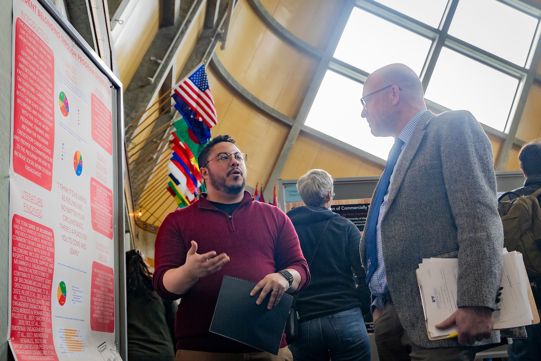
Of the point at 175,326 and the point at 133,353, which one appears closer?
the point at 175,326

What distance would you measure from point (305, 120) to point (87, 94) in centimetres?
911

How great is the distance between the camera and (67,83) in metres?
1.40

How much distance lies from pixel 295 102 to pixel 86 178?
29.9 ft

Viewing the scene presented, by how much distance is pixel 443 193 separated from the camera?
4.95 ft

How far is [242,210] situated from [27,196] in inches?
39.9

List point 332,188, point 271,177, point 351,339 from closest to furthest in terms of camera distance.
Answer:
point 351,339, point 332,188, point 271,177

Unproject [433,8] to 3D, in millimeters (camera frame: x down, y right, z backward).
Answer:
(-4379, 4172, -10781)

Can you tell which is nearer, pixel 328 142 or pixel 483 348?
pixel 483 348

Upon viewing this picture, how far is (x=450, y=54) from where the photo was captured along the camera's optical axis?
10.8 m

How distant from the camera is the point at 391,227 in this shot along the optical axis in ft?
5.09

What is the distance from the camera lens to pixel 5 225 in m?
0.96

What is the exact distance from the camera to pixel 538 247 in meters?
2.11

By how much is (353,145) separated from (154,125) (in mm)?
5726

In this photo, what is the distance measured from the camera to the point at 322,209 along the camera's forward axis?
2.63 meters

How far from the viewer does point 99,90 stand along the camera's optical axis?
1.73 metres

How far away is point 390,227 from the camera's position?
1556mm

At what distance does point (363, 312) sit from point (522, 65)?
1107cm

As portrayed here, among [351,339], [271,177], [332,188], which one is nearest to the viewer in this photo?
[351,339]

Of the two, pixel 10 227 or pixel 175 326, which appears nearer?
pixel 10 227

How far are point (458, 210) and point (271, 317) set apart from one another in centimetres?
80

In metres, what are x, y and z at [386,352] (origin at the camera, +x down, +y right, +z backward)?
(0.65, 0.44, -1.60)

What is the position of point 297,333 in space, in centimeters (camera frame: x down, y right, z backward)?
(82, 14, -225)
